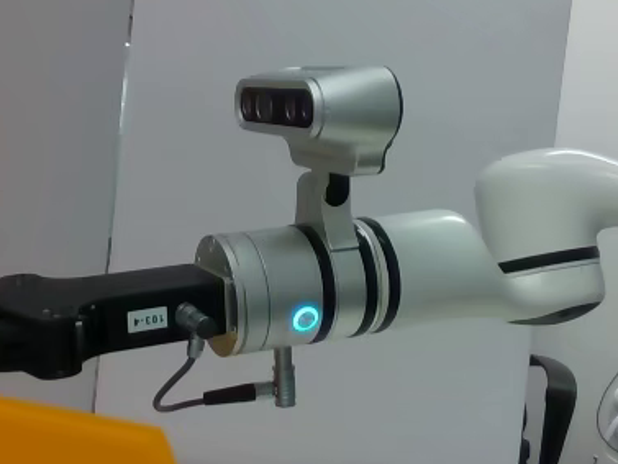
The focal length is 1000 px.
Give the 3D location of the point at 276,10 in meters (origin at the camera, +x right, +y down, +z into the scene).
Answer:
(-0.030, -0.200, 0.905)

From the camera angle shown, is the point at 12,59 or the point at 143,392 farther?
the point at 143,392

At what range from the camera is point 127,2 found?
93.3 centimetres

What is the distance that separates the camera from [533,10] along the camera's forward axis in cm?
86.2

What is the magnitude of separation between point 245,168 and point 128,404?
248 millimetres

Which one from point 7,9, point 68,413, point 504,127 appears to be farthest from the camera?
point 504,127

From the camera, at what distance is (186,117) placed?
0.922 meters

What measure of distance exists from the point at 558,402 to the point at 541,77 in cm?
131.4

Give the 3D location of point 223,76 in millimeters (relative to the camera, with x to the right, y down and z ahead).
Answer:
(-78, -143, 915)

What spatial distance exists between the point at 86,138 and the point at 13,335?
0.474 m

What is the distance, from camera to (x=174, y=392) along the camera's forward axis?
92.5 cm

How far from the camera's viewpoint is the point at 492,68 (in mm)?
867

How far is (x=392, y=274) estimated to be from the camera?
1.705 ft

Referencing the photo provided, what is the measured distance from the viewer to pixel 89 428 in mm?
595

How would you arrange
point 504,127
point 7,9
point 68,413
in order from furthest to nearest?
point 504,127
point 7,9
point 68,413

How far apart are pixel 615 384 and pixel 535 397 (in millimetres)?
224

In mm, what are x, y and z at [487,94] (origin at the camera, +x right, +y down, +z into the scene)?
(153, -119, 867)

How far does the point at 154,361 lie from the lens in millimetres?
928

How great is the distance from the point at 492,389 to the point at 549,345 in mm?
1628

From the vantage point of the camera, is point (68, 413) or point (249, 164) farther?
point (249, 164)

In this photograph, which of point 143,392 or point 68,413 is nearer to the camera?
point 68,413

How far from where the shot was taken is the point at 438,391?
874 mm

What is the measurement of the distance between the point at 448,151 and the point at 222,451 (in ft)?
1.117
